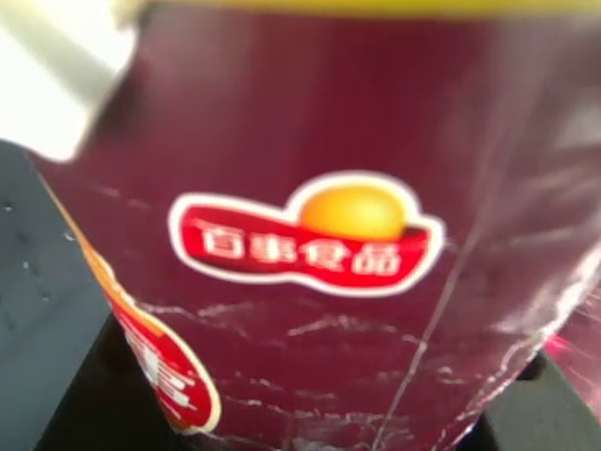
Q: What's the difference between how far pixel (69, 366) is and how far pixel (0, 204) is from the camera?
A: Approximately 40 millimetres.
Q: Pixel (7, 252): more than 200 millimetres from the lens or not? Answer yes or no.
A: Yes
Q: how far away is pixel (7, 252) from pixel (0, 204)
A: The distance is about 28 millimetres.
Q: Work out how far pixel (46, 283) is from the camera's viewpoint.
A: Somewhere near 293 millimetres.
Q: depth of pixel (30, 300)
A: Its depth is about 287 millimetres.
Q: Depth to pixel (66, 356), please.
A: About 286 millimetres from the camera.
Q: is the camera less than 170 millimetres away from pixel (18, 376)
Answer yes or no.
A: No
